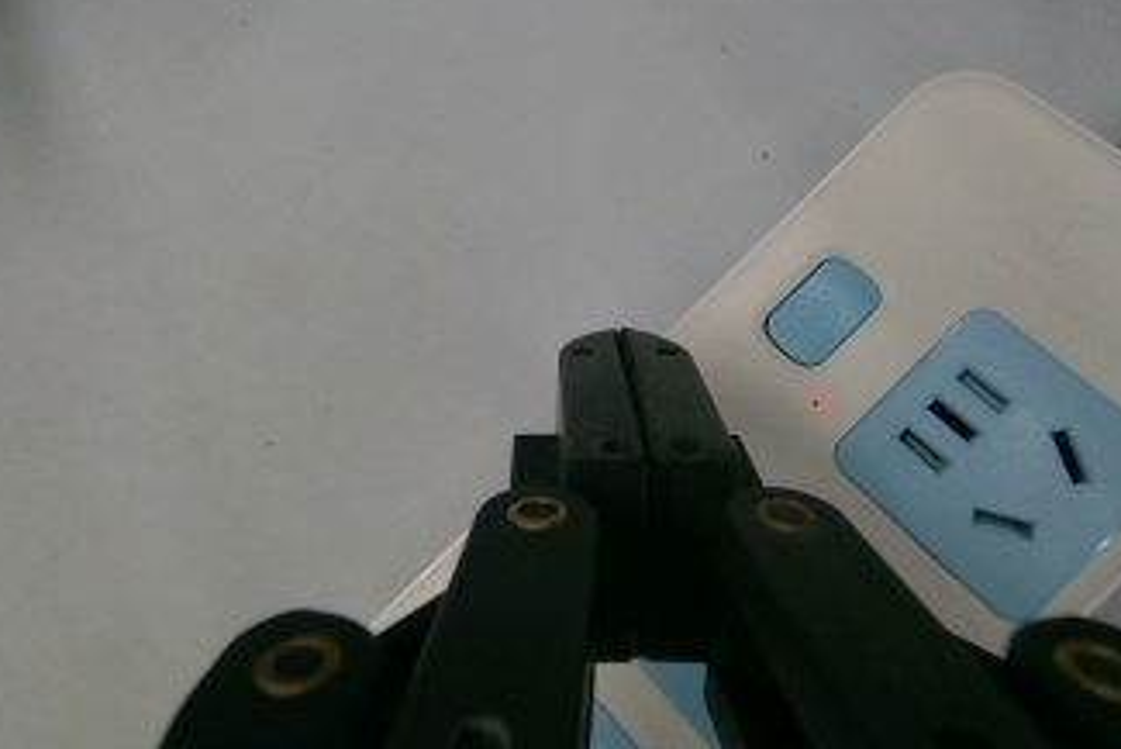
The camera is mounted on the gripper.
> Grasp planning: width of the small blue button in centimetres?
Approximately 1.1 centimetres
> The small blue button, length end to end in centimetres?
Approximately 1.8 centimetres
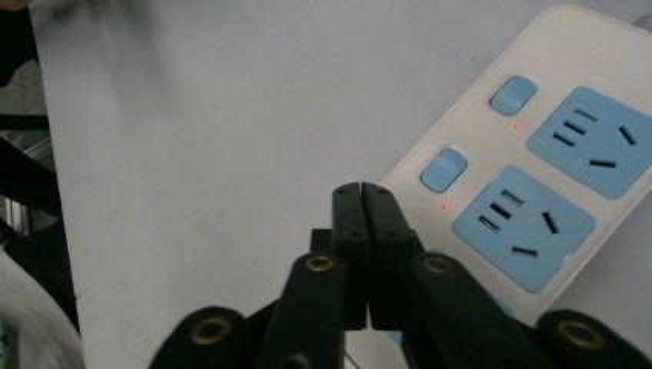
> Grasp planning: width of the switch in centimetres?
Approximately 1.2 centimetres
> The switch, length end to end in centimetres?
Approximately 1.8 centimetres
